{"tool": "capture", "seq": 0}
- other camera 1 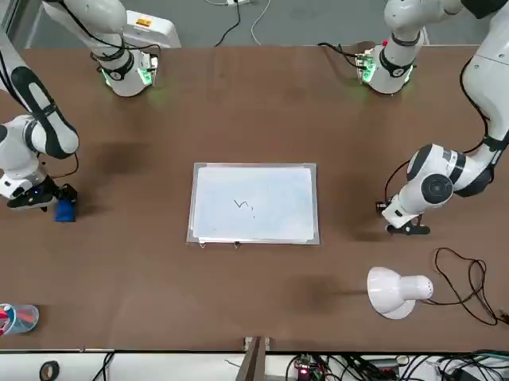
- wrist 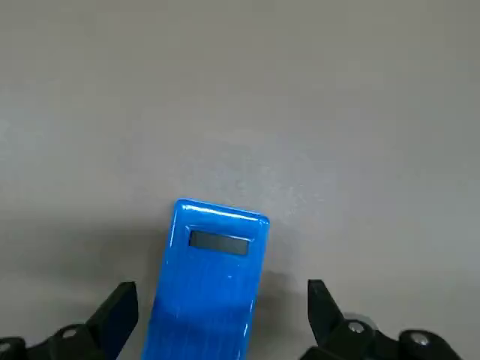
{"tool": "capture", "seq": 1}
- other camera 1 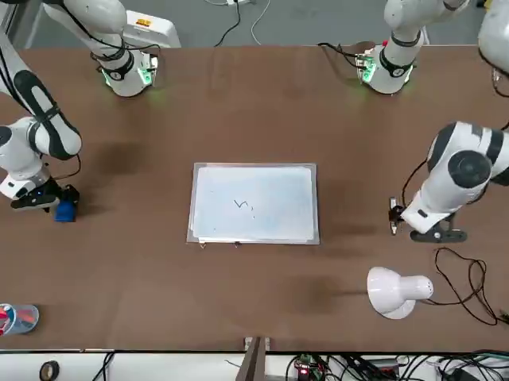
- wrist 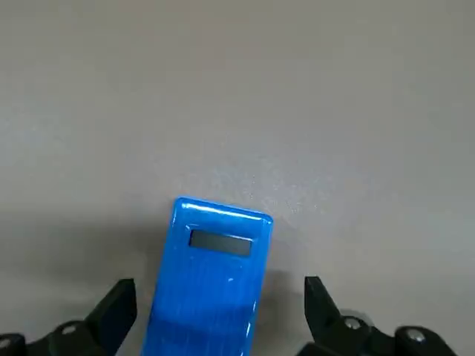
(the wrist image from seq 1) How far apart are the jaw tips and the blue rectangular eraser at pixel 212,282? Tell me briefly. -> I'd put it at 0.6 inches.
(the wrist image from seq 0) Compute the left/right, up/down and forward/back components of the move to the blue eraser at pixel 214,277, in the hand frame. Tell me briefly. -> It needs 0.2 inches left, 0.2 inches up and 0.3 inches back.
